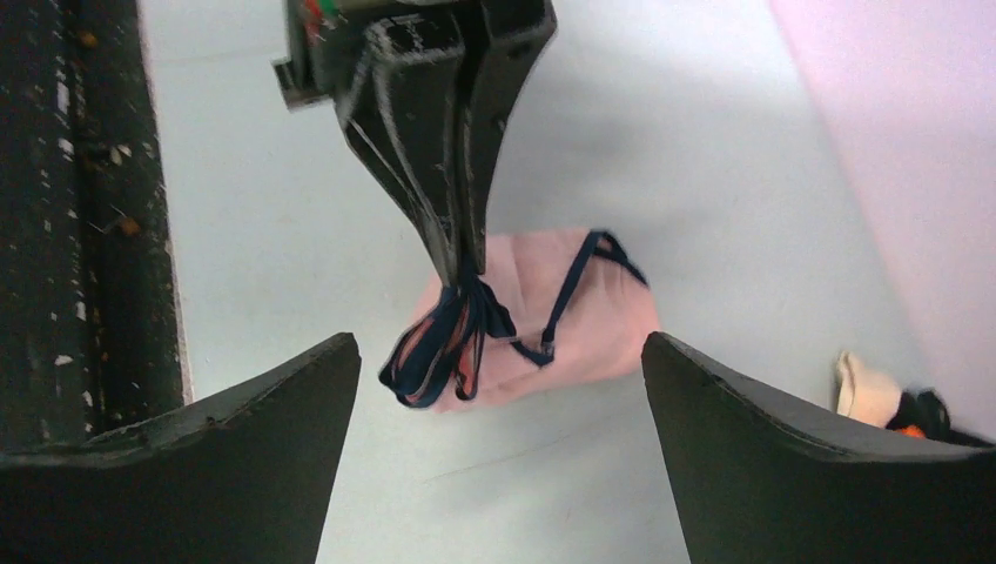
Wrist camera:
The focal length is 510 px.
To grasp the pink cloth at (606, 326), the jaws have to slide right.
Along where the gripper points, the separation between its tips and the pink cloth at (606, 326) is 10.6 cm.
